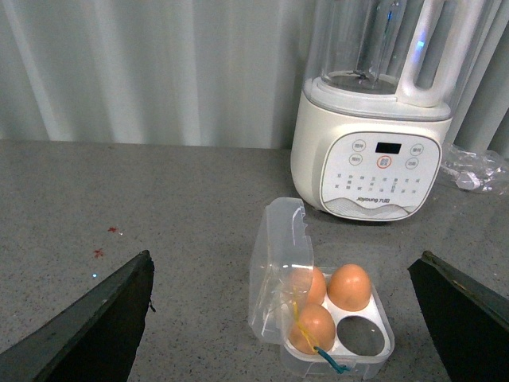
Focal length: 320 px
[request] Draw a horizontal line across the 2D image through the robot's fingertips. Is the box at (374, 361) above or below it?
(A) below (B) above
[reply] (A)
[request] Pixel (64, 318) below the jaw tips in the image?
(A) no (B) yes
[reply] (B)
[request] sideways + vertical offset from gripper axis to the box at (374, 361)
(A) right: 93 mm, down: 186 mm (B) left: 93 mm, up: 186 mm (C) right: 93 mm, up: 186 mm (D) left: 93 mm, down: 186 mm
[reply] (A)
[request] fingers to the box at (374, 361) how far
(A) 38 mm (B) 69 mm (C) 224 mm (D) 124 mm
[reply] (C)
